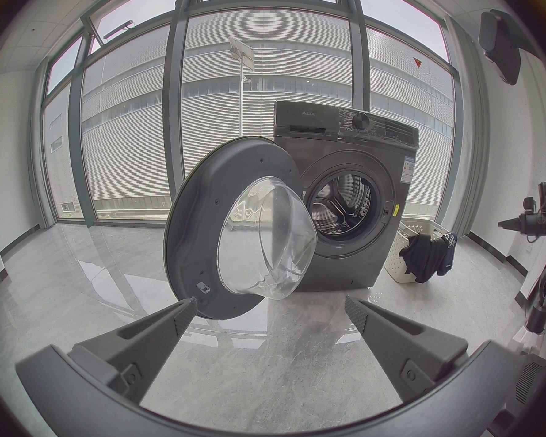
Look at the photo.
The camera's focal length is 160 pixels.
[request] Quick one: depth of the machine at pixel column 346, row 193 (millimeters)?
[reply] Relative to the camera, the machine at pixel column 346, row 193 sits at a depth of 626 millimeters.
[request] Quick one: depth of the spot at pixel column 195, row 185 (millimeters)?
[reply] Relative to the camera, the spot at pixel column 195, row 185 sits at a depth of 221 millimeters.
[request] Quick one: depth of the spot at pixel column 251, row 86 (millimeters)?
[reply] Relative to the camera, the spot at pixel column 251, row 86 sits at a depth of 991 millimeters.
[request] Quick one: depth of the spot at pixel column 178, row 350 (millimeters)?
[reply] Relative to the camera, the spot at pixel column 178, row 350 sits at a depth of 447 millimeters.
